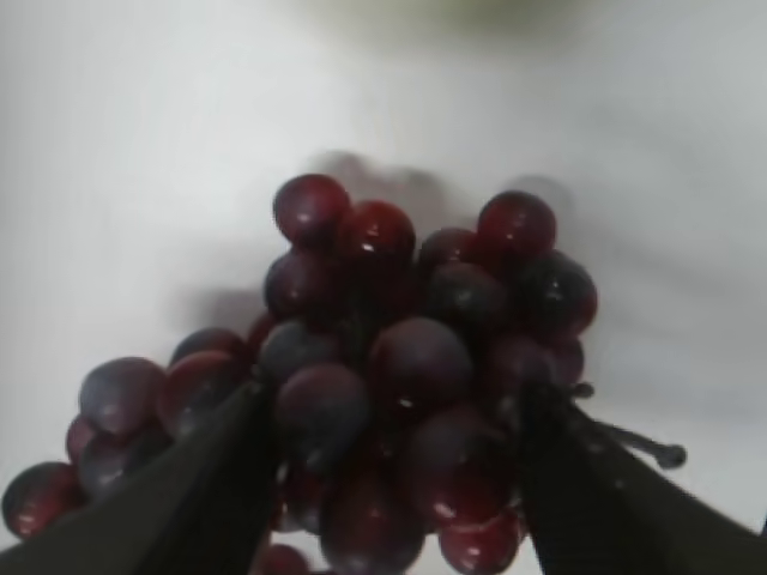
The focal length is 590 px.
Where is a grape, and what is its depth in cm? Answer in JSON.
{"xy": [396, 337], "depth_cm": 11.4}
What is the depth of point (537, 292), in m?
0.13
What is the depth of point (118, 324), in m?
0.17
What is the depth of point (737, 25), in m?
0.14
